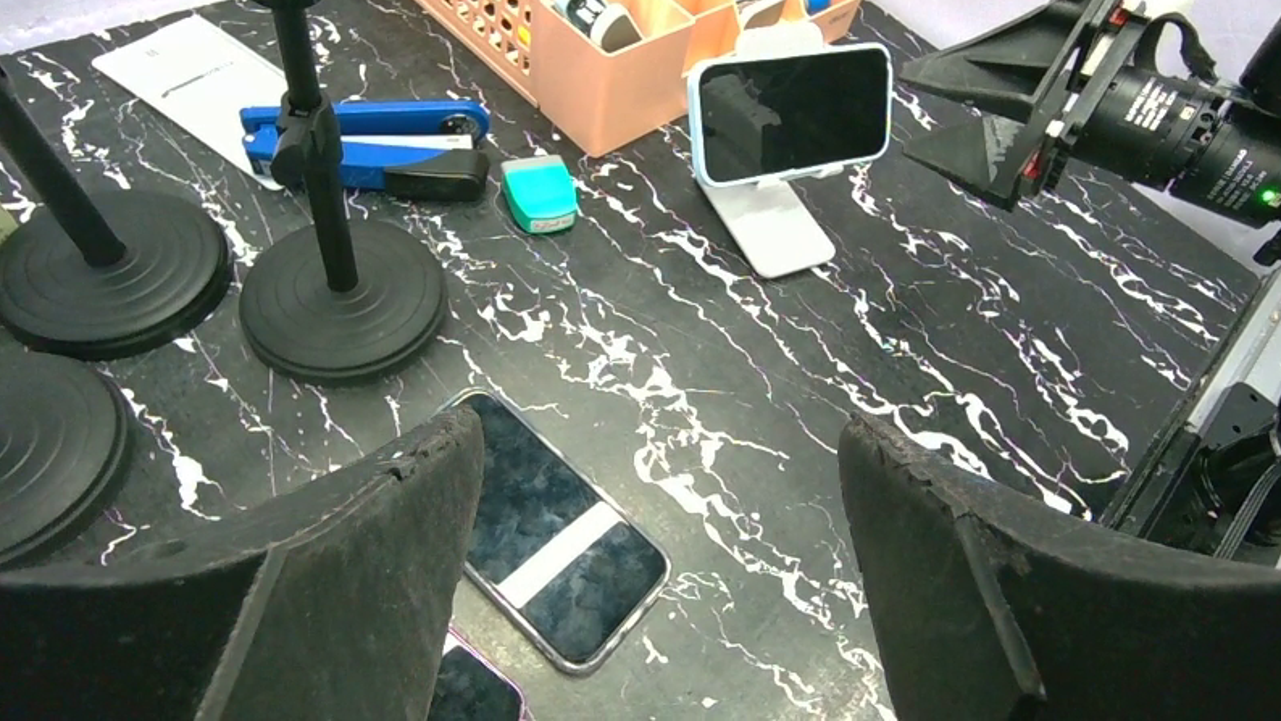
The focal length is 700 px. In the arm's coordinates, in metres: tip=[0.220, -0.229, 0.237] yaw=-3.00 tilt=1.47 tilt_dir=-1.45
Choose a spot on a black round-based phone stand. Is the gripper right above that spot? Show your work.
Black round-based phone stand: pixel (62, 407)
Going straight down, the gripper lands at: (570, 634)
Offset right in the image ≈ -0.252 m
Offset up in the image ≈ 0.090 m
Image right, in the arm's axes = (cos(yaw), sin(yaw)) = (cos(-3.00), sin(-3.00)) = (-0.990, -0.141)
Image up, in the arm's axes = (-sin(yaw), cos(yaw)) = (0.141, -0.990)
Move = offset right × image right + offset up × image up = -0.252 × (-0.990, -0.141) + 0.090 × (0.141, -0.990) = (0.262, -0.054) m
Target = tip + move = (0.220, -0.229) + (0.262, -0.054) = (0.482, -0.283) m
Distance to move = √(0.262² + (-0.054)²) = 0.268 m
Lined up (within 0.02 m)? 0.268 ≥ 0.02, so no
